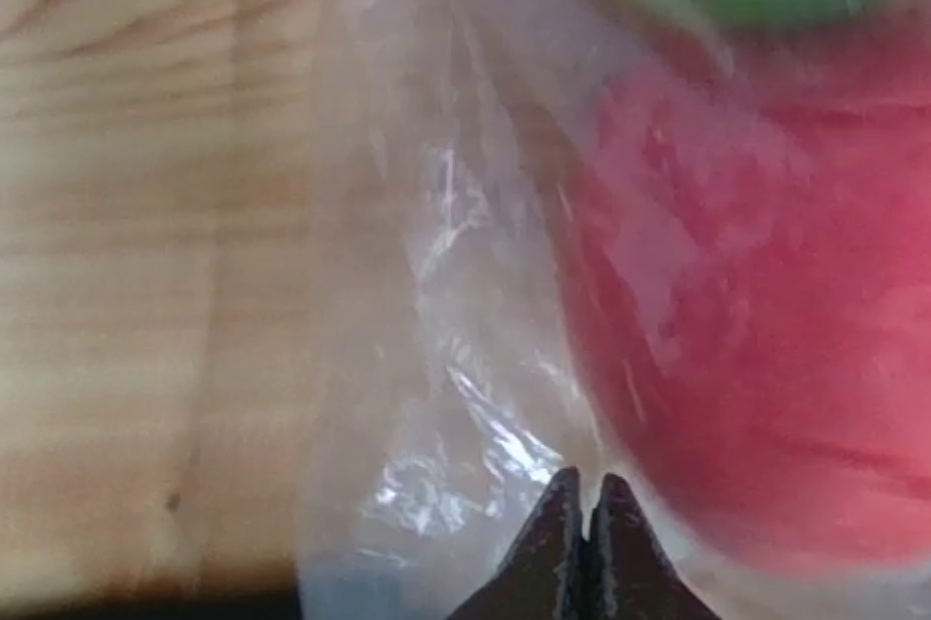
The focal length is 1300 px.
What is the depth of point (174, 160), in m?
0.160
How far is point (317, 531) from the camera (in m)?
0.194
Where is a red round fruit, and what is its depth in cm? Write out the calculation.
Position in the image: (830, 278)
Endpoints: (778, 36), (894, 566)
Size in the image = sqrt((894 - 778)**2 + (566 - 36)**2) = 543 px
Real size ~ 6.8 cm
Distance from the camera = focal length * real size / size in the image = 1300 * 6.8 / 543 = 16.3 cm
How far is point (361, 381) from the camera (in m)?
0.184
